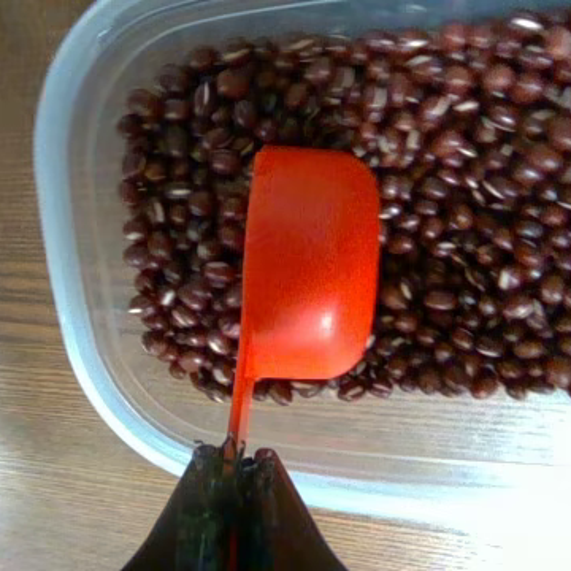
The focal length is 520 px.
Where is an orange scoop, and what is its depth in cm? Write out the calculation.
Location: (310, 267)
Opposite edges: (243, 295), (373, 306)
Size in pixels = √((373 - 243)² + (306 - 295)²) = 130 px
Actual size ≈ 3.1 cm
Distance from the camera = focal length · actual size / size in pixels = 520 · 3.1 / 130 = 12.4 cm
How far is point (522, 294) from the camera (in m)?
0.128
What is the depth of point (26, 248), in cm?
21.3
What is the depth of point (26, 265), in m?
0.215
